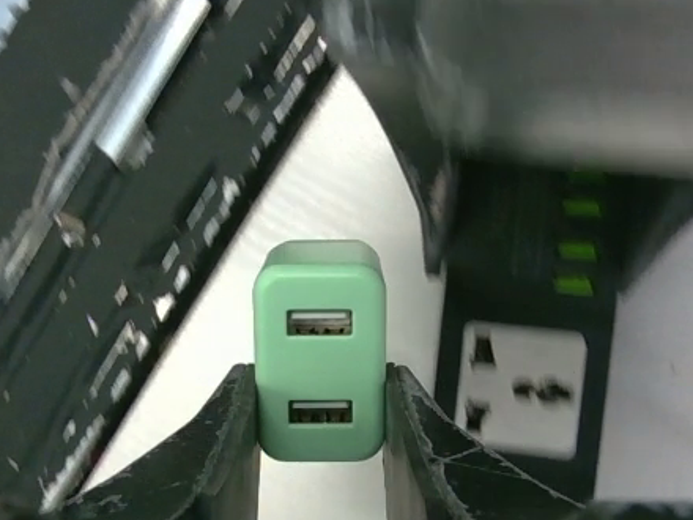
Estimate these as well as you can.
<question>Longest visible extent of the teal plug?</question>
<answer>Roughly 4.4 cm</answer>
<question>I need the width of the teal plug.</question>
<answer>Roughly 2.5 cm</answer>
<question>How far is the teal plug from me, looking through this camera?</question>
<answer>Roughly 12.9 cm</answer>
